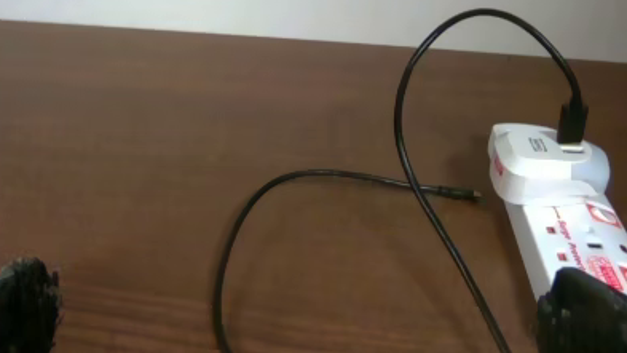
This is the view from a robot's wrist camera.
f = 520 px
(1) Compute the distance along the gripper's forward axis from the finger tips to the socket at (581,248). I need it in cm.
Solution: ~17.2 centimetres
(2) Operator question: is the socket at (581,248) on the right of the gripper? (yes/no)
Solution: Yes
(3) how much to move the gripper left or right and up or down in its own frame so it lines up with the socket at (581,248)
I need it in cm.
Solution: 16.4 centimetres right, 13.7 centimetres down
